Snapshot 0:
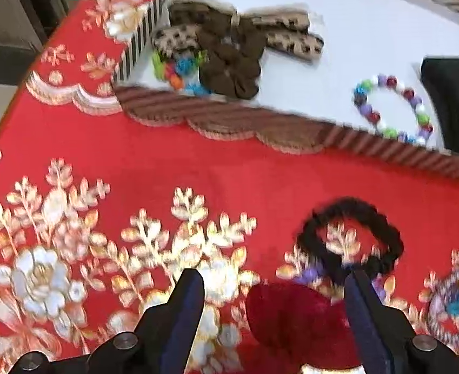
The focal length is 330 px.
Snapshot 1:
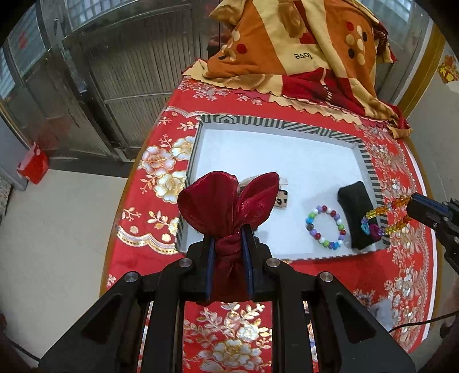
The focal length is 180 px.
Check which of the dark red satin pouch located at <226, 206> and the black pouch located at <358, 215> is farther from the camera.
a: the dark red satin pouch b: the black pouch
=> b
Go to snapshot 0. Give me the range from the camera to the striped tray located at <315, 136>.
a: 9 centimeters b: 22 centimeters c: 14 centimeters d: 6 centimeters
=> b
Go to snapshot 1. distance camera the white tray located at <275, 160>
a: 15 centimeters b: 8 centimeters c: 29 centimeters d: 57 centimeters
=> c
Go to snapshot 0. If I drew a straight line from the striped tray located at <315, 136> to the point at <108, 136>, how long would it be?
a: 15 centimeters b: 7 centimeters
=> a
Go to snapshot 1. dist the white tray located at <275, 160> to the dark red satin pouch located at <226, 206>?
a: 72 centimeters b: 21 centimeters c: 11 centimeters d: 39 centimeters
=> b
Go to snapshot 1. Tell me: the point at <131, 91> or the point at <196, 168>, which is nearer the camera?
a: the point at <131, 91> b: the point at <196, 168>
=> b
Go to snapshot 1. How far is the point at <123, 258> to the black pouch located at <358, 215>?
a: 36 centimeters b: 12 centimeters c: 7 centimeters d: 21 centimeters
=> a
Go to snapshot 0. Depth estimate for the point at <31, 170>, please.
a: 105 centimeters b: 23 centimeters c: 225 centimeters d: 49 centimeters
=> b
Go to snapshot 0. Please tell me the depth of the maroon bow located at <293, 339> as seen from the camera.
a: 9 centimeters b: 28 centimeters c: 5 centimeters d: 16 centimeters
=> d
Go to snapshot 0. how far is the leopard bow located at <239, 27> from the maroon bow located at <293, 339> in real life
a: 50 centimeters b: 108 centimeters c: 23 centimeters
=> c
